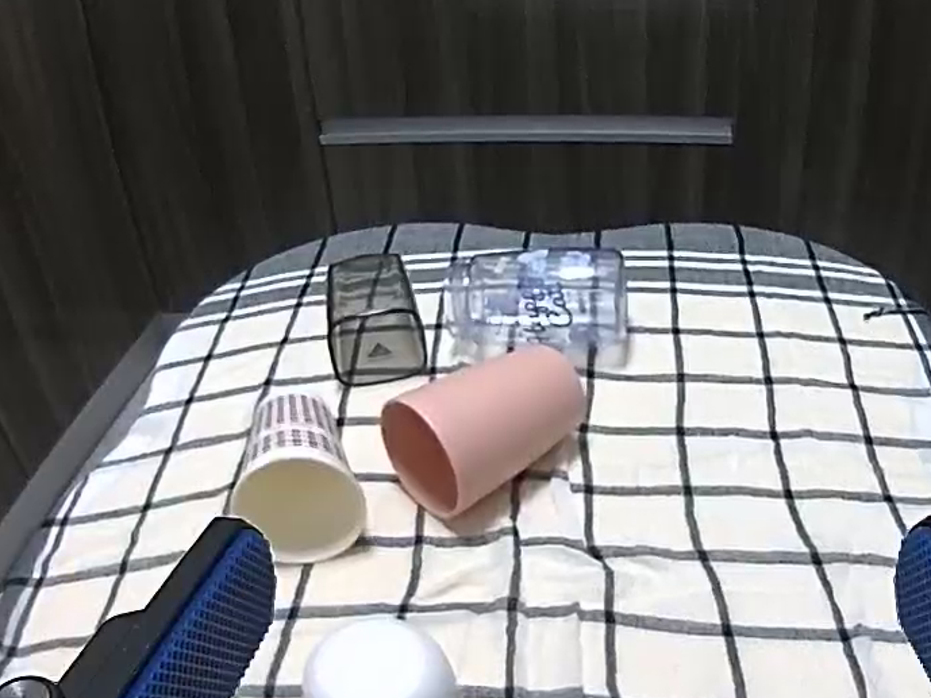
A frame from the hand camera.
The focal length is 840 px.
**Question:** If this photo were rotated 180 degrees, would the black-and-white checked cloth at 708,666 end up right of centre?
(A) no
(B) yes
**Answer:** A

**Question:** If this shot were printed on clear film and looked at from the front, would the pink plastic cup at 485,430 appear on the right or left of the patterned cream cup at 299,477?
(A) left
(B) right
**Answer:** B

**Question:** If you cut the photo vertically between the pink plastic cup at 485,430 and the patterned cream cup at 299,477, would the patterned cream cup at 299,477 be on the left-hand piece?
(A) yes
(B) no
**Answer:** A

